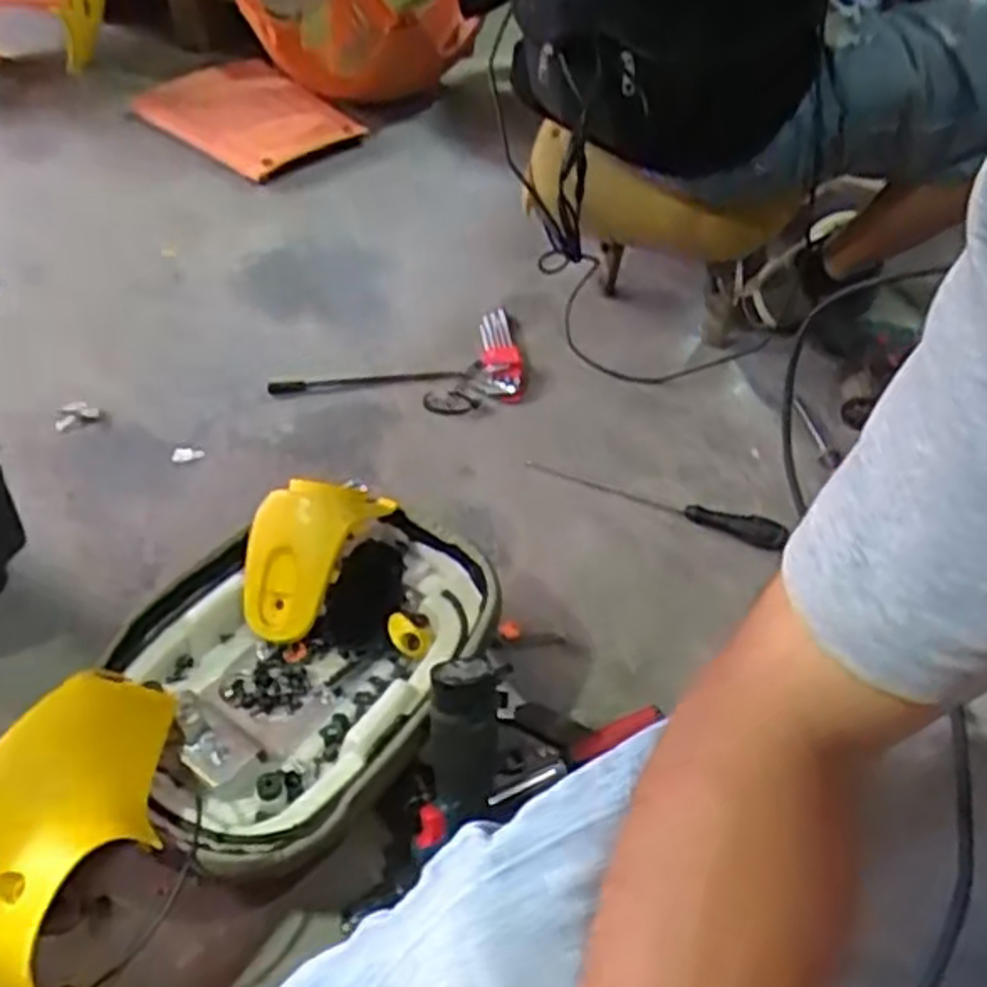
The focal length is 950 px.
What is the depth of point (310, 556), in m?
0.857
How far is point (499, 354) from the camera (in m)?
1.274
